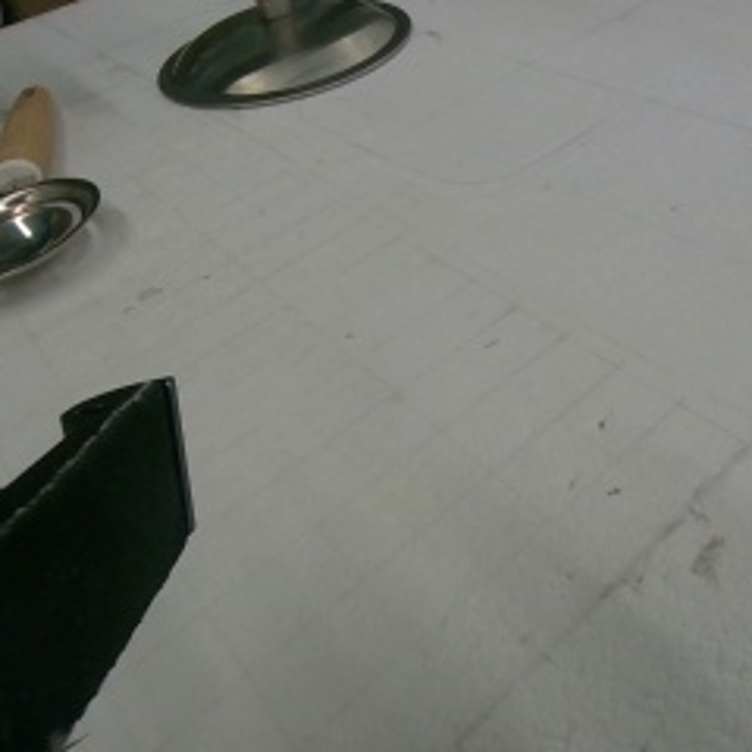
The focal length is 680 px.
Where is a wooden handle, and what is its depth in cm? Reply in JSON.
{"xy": [23, 155], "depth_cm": 30.0}
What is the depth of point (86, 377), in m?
0.213
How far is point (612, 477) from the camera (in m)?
0.162
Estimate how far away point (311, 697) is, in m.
0.135
